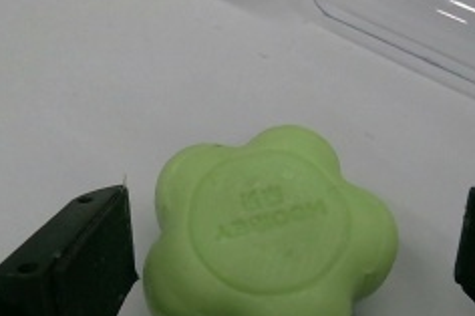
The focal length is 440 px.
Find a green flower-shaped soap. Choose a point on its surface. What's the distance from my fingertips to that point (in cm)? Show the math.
Where the fingertips would meet: at (291, 220), depth ≈ 11.2 cm
Green flower-shaped soap: at (270, 256), depth ≈ 10.3 cm
Forward = object depth - fingertip depth = 10.3 - 11.2 = -0.9 cm
Right of the fingertips ≈ -0.6 cm
Down from the fingertips ≈ 0.8 cm
Total distance = sqrt(forward^2 + right^2 + down^2) = sqrt((-0.9)^2 + (-0.6)^2 + 0.8^2) = 1.3 cm
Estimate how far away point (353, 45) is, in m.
0.182
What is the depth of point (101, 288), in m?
0.080
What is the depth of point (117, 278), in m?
0.089
